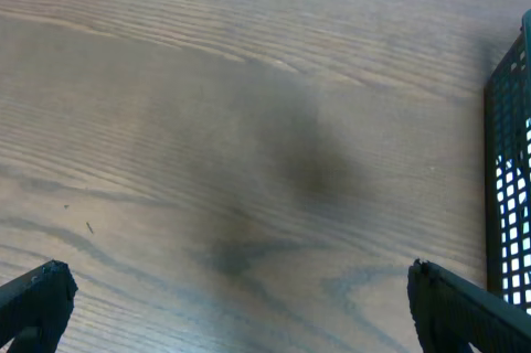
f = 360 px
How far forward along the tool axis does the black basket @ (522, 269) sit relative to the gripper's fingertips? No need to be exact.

5 in

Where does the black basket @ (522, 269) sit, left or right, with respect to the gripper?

Right

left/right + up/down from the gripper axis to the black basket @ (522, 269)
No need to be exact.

8 in right; 5 in down

